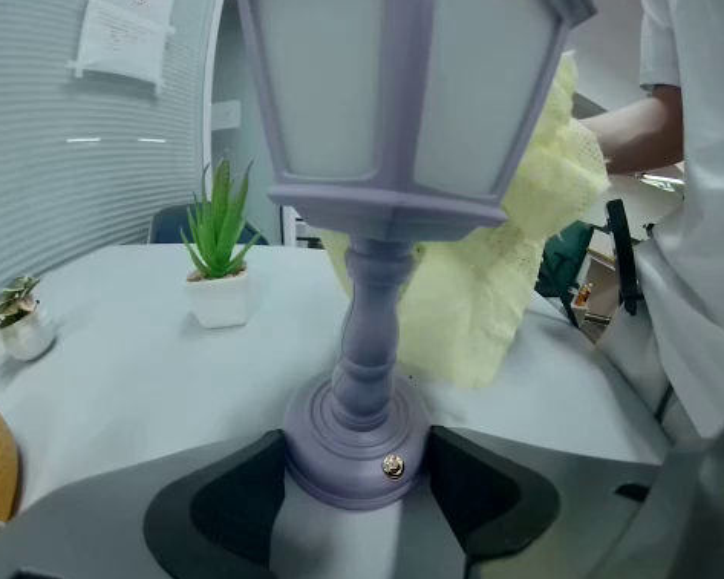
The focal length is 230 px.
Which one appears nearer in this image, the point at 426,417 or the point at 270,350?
the point at 426,417

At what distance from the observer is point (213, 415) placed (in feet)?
0.337

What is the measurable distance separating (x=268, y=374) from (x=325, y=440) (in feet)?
0.248

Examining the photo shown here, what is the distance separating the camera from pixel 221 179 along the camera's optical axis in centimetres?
15.3

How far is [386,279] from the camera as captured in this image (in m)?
0.057

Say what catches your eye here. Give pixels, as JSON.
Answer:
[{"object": "cloth", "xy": [513, 253]}]

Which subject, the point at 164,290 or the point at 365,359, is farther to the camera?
the point at 164,290

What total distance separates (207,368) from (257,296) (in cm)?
11.2

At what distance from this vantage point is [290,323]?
7.63 inches

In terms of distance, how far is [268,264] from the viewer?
0.331 m

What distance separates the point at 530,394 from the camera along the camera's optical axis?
0.136m

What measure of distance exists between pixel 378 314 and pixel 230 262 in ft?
0.528

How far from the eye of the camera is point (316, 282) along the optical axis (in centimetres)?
28.0

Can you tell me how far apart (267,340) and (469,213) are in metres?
0.169

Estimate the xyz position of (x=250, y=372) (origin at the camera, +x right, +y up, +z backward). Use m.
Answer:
(-0.074, -0.054, -0.136)

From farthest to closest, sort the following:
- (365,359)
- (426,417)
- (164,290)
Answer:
1. (164,290)
2. (426,417)
3. (365,359)

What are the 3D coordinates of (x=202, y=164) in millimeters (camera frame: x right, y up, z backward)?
(-673, 552, -821)

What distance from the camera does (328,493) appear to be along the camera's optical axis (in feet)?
0.230
